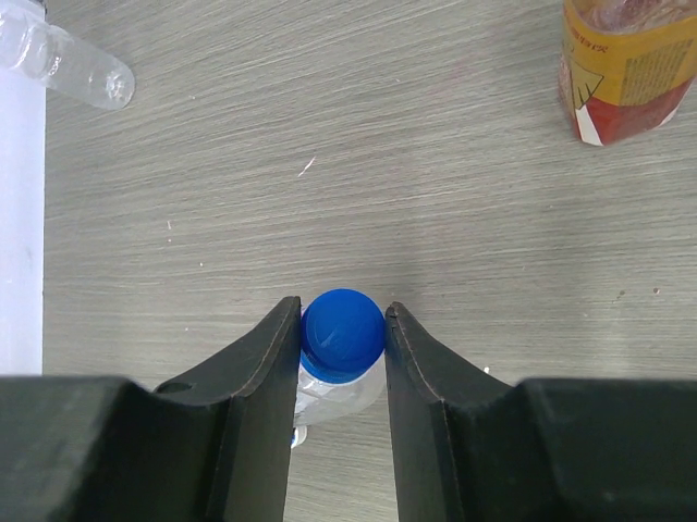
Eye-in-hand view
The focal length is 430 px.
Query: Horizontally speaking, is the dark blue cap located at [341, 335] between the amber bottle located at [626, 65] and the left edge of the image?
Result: Yes.
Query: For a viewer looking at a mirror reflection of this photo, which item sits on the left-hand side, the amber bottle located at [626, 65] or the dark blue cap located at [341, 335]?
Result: The amber bottle.
